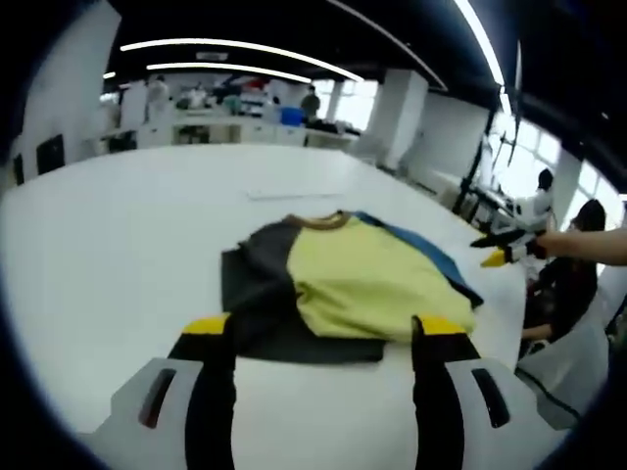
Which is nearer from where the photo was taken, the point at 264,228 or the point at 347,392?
the point at 347,392

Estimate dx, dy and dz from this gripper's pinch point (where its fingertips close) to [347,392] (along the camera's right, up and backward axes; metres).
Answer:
(0.026, -0.099, -0.025)

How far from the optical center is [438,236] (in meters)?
0.496

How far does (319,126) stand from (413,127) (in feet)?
7.992

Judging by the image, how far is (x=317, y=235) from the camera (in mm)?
360

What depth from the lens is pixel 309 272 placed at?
274mm

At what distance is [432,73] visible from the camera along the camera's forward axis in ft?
9.170

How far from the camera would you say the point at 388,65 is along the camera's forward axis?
11.144 feet

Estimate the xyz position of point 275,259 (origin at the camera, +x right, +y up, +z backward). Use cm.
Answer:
(-6.2, -4.0, -27.6)

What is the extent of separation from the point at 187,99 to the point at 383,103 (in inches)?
189.14

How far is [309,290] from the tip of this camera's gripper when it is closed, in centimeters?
10.4

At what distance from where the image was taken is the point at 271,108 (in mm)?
2489

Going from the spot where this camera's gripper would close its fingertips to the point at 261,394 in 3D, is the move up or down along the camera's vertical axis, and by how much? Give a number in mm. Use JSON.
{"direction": "down", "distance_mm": 89}

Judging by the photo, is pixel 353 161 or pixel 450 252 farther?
pixel 353 161

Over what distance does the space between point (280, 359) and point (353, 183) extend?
0.623 m

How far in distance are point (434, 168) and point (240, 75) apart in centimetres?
558.2

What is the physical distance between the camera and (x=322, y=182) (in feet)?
2.069

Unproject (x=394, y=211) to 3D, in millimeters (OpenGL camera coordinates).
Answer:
(208, 56, -572)

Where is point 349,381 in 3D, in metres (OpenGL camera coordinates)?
(0.026, -0.144, -0.159)

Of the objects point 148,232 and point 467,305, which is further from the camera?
point 148,232

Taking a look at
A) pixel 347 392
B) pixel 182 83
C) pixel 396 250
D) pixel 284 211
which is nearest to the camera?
pixel 347 392

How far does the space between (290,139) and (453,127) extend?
368.3cm

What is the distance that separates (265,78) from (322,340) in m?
6.443

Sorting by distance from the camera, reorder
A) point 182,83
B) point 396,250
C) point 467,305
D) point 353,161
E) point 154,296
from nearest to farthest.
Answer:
point 154,296 → point 467,305 → point 396,250 → point 353,161 → point 182,83

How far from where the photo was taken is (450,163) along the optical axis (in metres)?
3.699

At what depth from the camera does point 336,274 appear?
0.902ft

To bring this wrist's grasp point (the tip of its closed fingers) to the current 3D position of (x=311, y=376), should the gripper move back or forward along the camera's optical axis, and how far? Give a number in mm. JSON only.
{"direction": "forward", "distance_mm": 34}
